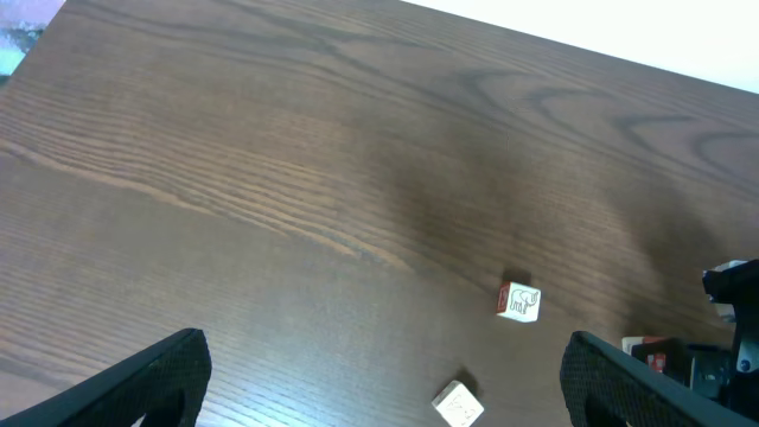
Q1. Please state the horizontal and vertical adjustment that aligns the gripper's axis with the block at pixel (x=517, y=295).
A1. Right: 13 cm and down: 16 cm.

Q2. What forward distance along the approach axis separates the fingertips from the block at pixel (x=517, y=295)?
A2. Approximately 22 cm.

